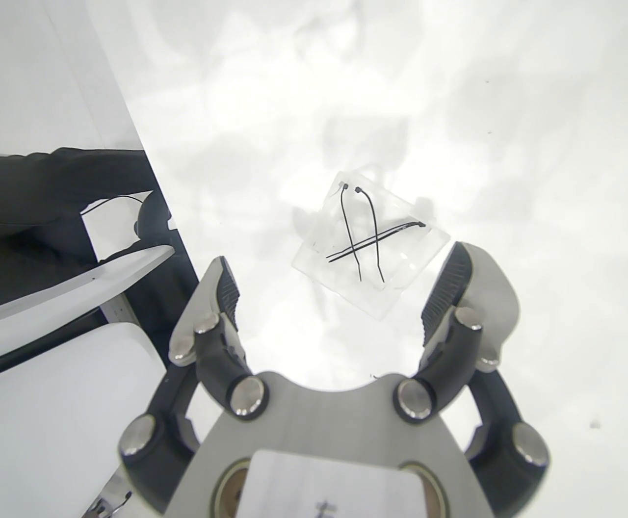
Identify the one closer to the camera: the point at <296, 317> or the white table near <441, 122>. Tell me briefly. Should be the white table near <441, 122>.
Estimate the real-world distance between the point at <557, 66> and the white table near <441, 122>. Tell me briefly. ~7.2 centimeters
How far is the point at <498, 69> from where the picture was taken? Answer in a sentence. Its depth is about 15.0 centimeters.
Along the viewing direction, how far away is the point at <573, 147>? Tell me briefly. 15.3 centimeters, roughly.
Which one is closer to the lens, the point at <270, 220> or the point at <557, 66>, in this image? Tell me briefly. Closer: the point at <557, 66>
